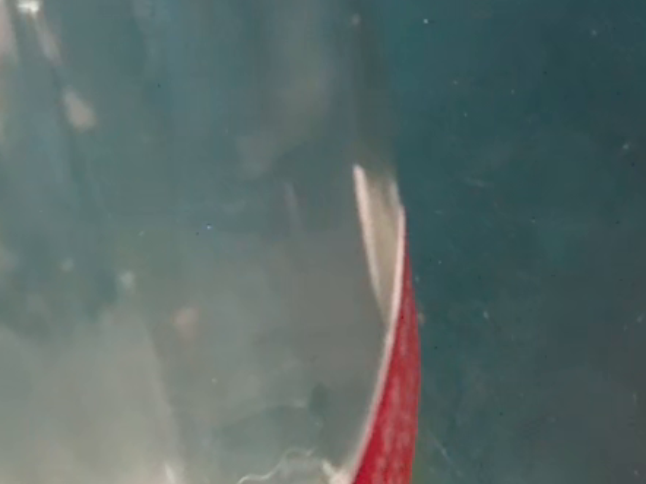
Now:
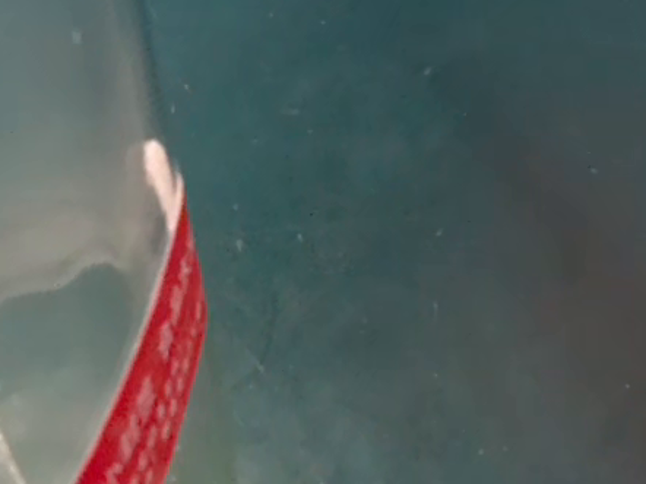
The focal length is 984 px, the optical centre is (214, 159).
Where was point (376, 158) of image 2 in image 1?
[569, 236]
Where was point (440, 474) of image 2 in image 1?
out of view
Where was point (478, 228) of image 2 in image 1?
out of view
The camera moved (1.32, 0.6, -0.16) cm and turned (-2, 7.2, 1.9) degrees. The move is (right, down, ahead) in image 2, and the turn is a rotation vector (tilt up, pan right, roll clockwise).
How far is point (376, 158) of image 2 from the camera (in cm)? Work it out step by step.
In image 1: (569, 236)
Lens distortion: small
Without the rotation = (569, 236) rotated by (2, -7.2, -1.9) degrees = (436, 190)
Parallax in x = 436 - 376 = 60 px
Pixels from centre = 436 - 214 = 222 px
Depth = (focal length · move right - pixels from centre · move ahead) / parallax = (984 · 1.32 - 222 · (-0.16)) / 60 = (1298.88 - (-35.52)) / 60 = 1334.4 / 60 = 22.2 cm
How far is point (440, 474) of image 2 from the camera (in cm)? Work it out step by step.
In image 1: out of view, so can't triangulate
Depth by eye ≈ 20.2 cm
